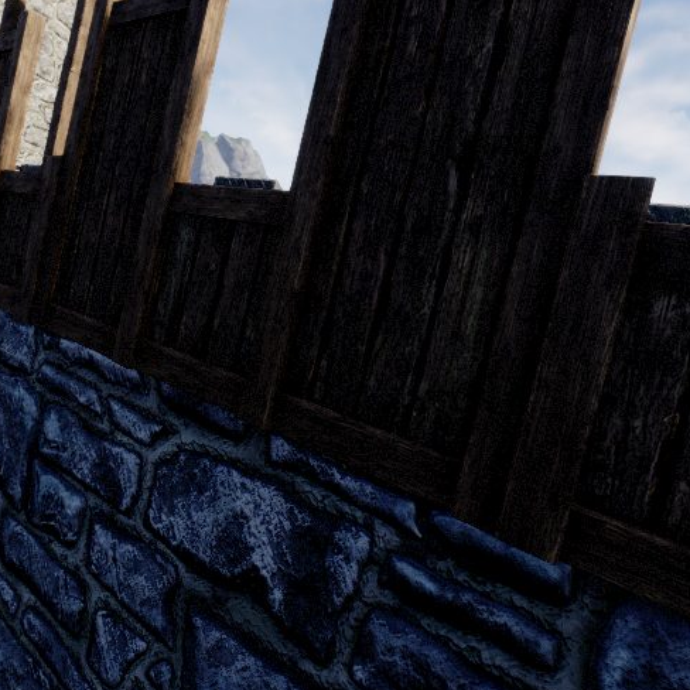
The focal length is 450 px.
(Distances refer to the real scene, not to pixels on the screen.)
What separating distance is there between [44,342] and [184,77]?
1.93 meters

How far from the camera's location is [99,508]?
2.52m

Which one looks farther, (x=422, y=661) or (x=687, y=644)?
(x=422, y=661)

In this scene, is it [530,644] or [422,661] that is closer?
[530,644]

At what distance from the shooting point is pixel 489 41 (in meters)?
1.55

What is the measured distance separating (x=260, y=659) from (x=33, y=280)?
8.31 feet

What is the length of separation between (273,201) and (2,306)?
2.44 m

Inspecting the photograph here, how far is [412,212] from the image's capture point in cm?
167

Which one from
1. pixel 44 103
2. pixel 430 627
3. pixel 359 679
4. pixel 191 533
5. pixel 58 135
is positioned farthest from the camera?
pixel 44 103

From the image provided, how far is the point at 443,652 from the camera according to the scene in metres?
1.63

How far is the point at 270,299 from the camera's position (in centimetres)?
190

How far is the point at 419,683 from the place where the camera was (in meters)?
1.66

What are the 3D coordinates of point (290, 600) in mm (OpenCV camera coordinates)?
(-230, 1033, 1912)

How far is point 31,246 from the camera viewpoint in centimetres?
280

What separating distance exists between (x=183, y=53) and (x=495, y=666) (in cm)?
296

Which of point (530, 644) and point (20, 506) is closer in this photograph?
point (530, 644)

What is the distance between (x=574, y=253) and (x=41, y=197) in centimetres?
310

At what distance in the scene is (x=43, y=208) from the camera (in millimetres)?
2757

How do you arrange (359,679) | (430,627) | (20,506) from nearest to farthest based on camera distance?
(430,627) < (359,679) < (20,506)

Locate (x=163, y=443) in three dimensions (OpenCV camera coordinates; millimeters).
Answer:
(-940, 499, 2299)

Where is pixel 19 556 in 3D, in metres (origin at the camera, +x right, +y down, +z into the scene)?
(-2.12, 1.37, 2.88)

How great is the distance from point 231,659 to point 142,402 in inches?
49.8

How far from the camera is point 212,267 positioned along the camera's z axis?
2.12 m
